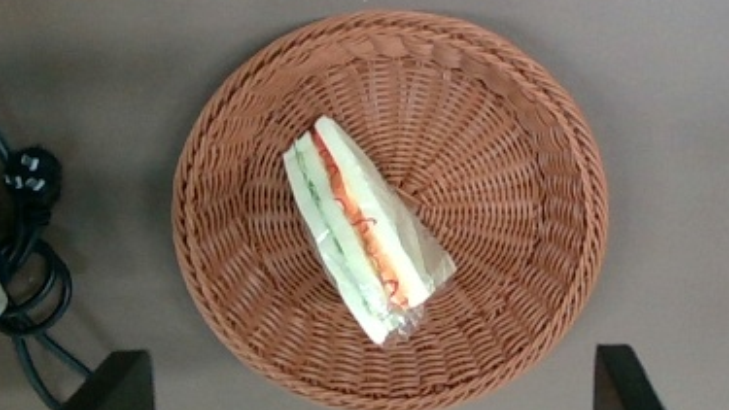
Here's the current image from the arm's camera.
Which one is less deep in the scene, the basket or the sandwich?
the sandwich
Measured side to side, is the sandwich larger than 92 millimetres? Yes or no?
no
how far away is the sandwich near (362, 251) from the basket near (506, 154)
134 millimetres
